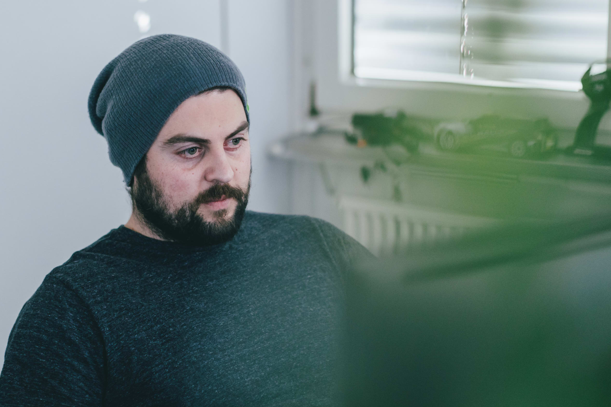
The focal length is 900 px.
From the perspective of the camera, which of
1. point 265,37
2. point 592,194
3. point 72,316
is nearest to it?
point 592,194

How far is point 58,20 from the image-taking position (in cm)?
212

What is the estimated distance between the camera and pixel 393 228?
2.34m

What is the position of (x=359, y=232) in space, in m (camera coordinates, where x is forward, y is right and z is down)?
(2.45, 0.15, 0.08)

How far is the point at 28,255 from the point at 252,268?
34.2 inches

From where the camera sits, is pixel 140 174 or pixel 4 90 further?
pixel 4 90

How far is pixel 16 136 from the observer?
2068mm

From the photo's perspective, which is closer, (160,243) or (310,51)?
(160,243)

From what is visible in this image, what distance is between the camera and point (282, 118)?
2.66 meters

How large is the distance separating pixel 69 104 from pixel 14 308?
51cm

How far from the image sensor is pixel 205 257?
1.44 m

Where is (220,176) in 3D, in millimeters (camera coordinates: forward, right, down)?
(1457, -138, -43)

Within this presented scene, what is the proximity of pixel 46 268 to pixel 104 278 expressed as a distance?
0.86m

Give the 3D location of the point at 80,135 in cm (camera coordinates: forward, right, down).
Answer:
(218, -55, -17)

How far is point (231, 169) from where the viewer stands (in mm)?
1466

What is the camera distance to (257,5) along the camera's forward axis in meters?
2.54

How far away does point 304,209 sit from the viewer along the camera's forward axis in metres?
2.68

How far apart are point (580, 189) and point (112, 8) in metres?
1.88

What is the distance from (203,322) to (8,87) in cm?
97

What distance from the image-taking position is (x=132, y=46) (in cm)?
153

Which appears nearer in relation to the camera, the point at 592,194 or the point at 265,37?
the point at 592,194

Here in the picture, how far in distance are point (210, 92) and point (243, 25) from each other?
1.08 meters

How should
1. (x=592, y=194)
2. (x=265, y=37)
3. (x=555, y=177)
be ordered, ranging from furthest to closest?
(x=265, y=37)
(x=592, y=194)
(x=555, y=177)
